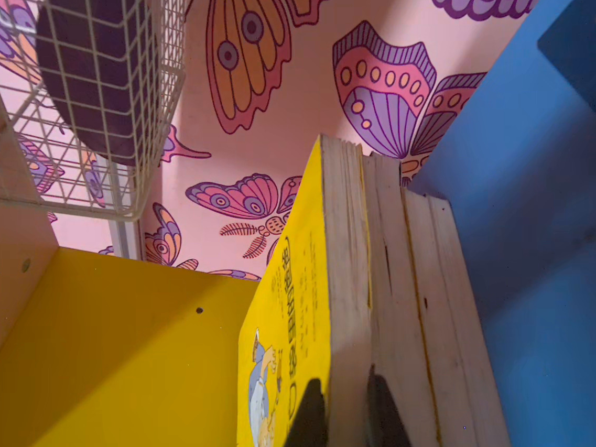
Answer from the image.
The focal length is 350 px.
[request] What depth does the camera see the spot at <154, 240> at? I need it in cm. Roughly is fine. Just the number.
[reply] 57
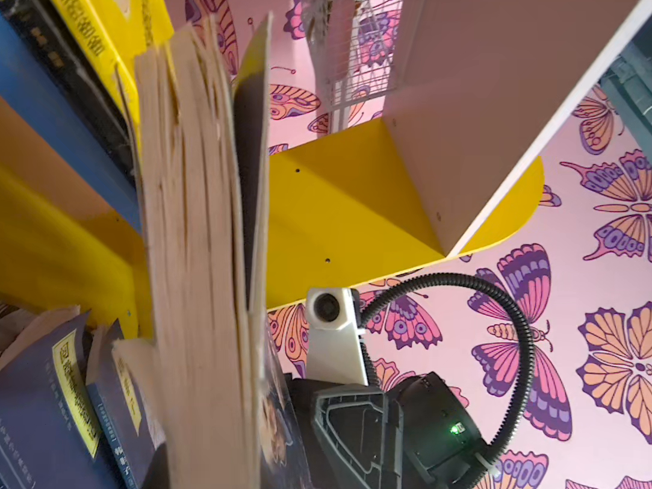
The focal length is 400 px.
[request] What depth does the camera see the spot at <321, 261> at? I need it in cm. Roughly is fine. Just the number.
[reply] 53
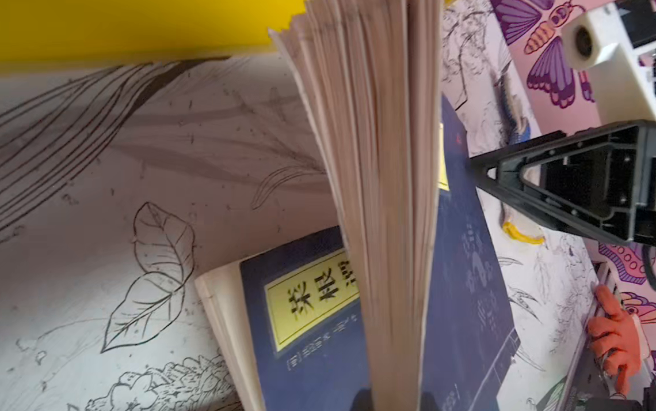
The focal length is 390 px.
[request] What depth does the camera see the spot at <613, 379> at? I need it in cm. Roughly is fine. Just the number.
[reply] 49
